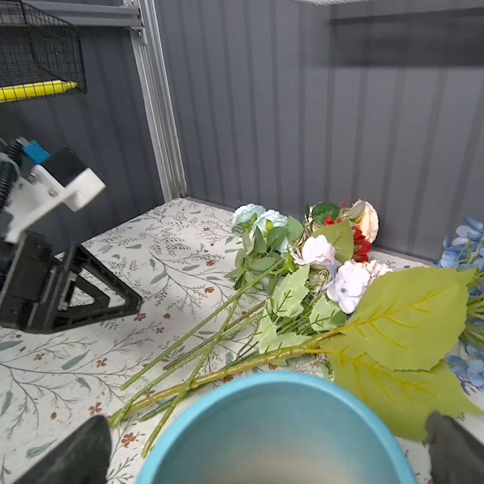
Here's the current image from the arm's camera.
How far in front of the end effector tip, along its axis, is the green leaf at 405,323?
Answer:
About 18.0 cm
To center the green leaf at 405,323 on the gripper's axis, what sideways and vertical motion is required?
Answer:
Right: 13.0 cm and down: 10.9 cm
